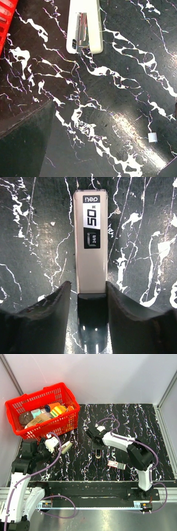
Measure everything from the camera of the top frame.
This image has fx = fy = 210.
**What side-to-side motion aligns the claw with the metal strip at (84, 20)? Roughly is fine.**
Left: 5 cm

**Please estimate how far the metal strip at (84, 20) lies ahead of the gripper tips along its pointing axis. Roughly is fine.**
19 cm

